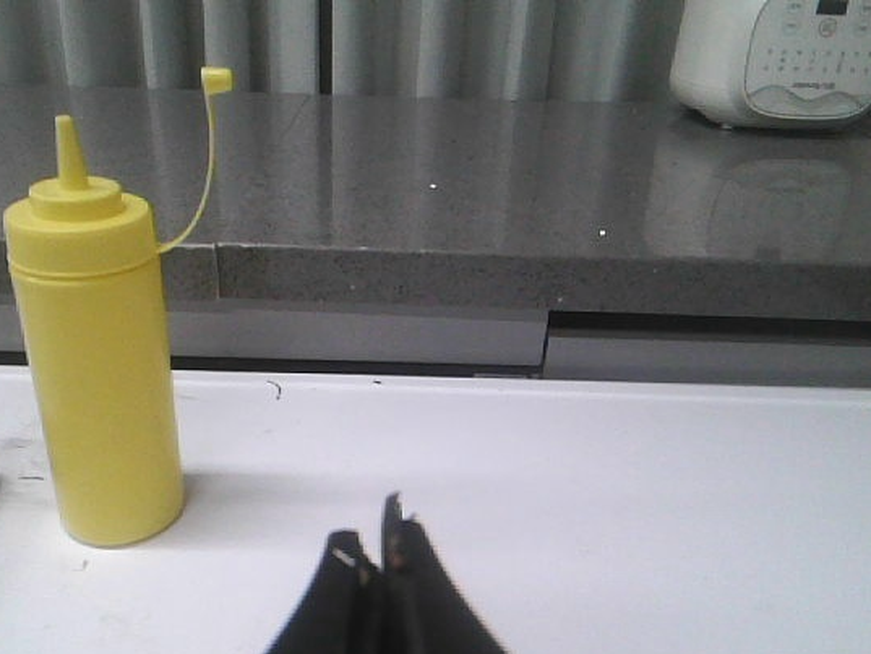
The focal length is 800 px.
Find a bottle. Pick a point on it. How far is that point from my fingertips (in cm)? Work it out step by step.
Where the fingertips would meet: pixel (384, 590), depth: about 11.7 cm
Bottle: pixel (85, 250), depth: about 32.7 cm
Ahead = object depth - fingertip depth = 32.7 - 11.7 = 21.0 cm
Right of the fingertips: about -11.6 cm
Down from the fingertips: about -8.1 cm
Total distance = sqrt(ahead^2 + right^2 + down^2) = sqrt(21.0^2 + (-11.6)^2 + (-8.1)^2) = 25.3 cm
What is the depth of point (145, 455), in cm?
38.2
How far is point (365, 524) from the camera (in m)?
0.42
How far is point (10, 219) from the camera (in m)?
0.33
